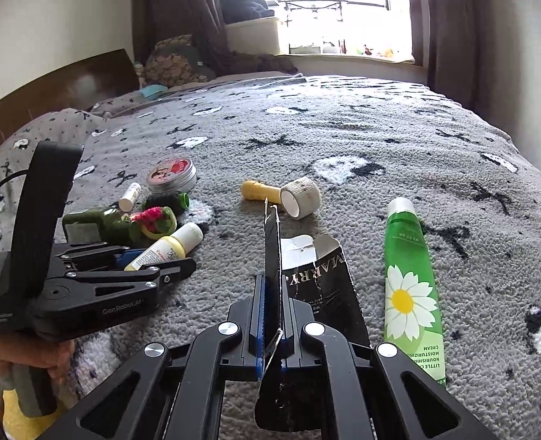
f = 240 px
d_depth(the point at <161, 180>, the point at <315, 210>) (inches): 1.6
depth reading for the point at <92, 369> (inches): 4.6
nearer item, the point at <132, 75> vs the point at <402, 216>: point at <402, 216>
